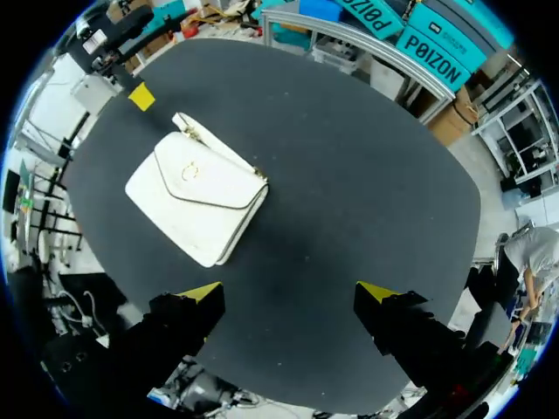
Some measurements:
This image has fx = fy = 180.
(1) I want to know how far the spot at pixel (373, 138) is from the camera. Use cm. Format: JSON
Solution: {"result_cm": 31.5}
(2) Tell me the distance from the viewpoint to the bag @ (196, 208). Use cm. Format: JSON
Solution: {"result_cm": 21.5}
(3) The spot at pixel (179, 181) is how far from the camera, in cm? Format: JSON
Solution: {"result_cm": 21.5}
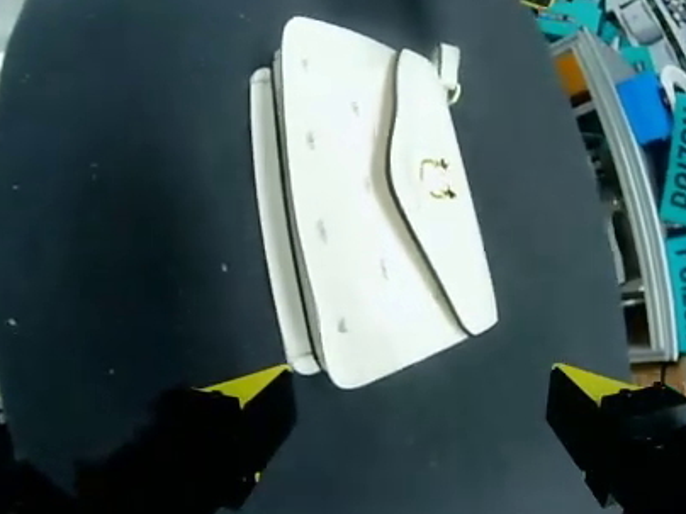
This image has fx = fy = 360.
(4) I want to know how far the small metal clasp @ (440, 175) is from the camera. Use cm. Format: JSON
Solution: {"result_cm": 20.8}
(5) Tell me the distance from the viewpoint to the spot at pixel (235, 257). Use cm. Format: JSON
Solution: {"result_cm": 20.2}
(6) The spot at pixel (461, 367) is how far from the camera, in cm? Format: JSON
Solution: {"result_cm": 26.4}
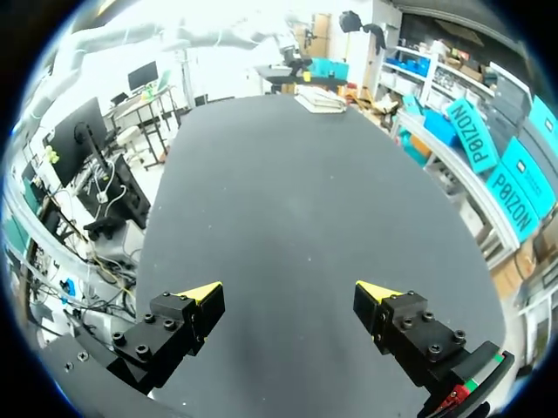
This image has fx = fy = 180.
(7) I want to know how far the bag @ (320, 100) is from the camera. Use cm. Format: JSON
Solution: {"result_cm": 56.6}
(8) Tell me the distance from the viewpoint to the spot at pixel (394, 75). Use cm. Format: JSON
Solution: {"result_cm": 212.0}
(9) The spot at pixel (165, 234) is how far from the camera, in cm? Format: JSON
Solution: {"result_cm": 26.0}
